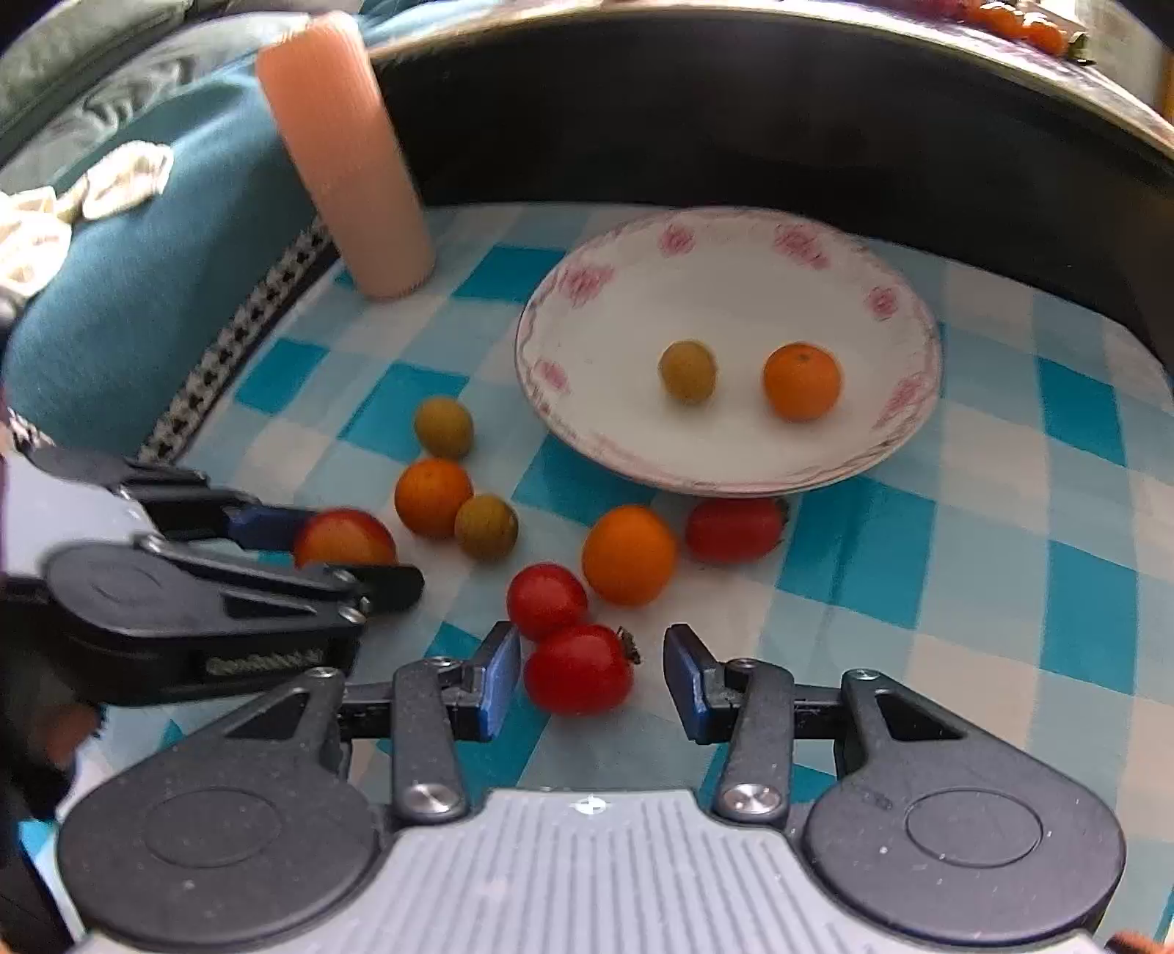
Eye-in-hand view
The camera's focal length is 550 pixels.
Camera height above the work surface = 187 mm
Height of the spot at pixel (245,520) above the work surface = 55 mm
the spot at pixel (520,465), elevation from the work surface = 0 mm
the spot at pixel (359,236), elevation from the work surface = 54 mm
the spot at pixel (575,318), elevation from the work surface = 16 mm
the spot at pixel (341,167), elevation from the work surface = 102 mm
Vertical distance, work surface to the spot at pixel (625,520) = 27 mm
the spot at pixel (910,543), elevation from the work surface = 0 mm
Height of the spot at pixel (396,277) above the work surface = 16 mm
